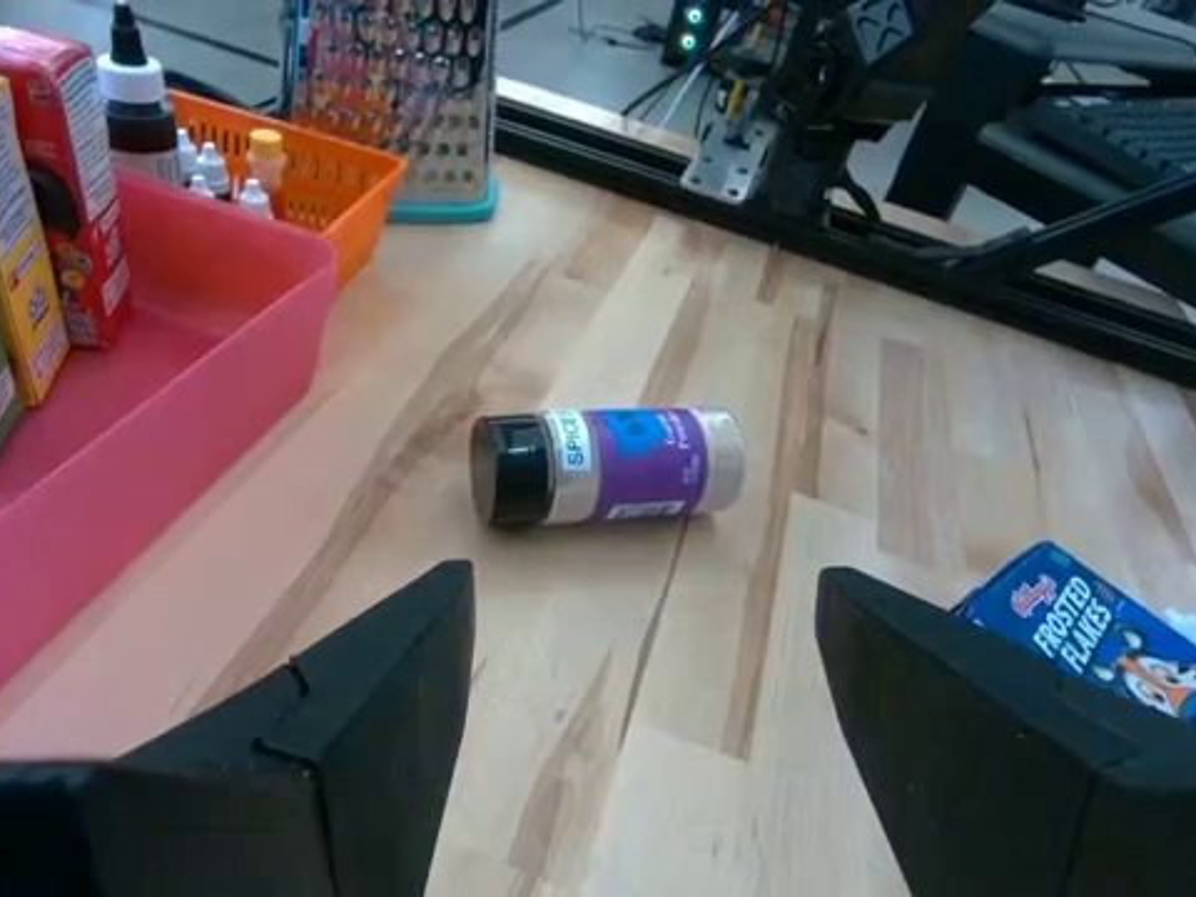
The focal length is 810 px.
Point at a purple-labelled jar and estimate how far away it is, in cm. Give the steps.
Position in the image: (606, 467)
Edges: (472, 474), (743, 454)
Size in pixels = √((743 - 472)² + (474 - 454)²) = 272 px
Physical size ≈ 11.4 cm
Depth = focal length · physical size / size in pixels = 810 · 11.4 / 272 = 33.9 cm
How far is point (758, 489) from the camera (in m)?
0.39
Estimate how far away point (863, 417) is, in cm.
46.1
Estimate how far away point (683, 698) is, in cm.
29.5
